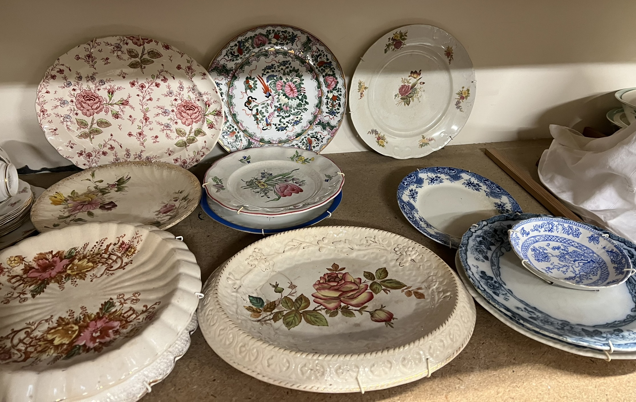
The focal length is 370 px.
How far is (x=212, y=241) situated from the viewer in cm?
81

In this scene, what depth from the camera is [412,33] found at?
39.5 inches

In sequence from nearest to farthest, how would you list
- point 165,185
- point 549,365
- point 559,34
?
point 549,365 < point 165,185 < point 559,34

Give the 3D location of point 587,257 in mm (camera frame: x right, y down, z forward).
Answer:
(516, 107, 717)

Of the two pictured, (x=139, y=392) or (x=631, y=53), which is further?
(x=631, y=53)

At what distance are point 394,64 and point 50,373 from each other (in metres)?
0.98

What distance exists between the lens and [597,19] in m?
1.09

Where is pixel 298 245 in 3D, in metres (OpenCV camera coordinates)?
(-0.04, 0.09, 0.73)

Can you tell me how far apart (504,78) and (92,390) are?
1.26 m

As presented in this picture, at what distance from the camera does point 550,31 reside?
108cm

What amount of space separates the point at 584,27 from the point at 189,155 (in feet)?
3.88

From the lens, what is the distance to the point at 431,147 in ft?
3.69

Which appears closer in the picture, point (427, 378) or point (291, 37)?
point (427, 378)

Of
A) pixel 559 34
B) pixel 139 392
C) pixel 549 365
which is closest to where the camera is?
pixel 139 392

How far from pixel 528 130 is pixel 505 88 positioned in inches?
8.0

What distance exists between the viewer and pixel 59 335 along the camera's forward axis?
1.68 feet

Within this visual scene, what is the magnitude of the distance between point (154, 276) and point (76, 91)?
0.57m

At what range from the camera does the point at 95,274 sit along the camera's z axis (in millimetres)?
608

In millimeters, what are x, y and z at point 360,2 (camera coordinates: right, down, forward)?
(107, -503, 949)

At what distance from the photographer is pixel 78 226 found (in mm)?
641

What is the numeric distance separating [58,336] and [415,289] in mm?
546

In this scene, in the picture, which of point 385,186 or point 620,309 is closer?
point 620,309

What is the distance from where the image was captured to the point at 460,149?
123cm
